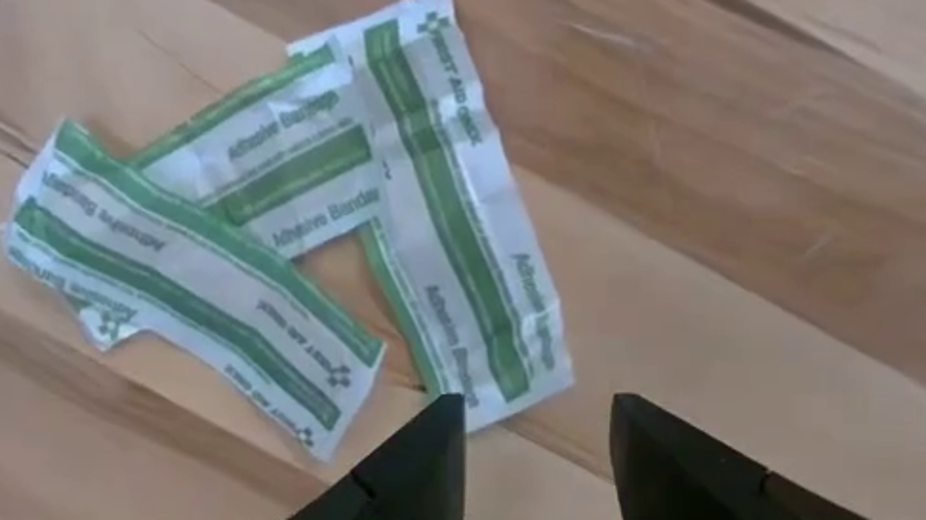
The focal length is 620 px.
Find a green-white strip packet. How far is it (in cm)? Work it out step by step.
Location: (109, 237)
Endpoints: (21, 178), (364, 399)
Size in pixels = √((364 - 21)² + (399 - 178)²) = 408 px
Physical size ≈ 8.9 cm
Distance = focal length × physical size / size in pixels = 620 × 8.9 / 408 = 13.5 cm
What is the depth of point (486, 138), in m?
0.12
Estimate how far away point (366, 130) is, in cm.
12.4
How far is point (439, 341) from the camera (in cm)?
13.6
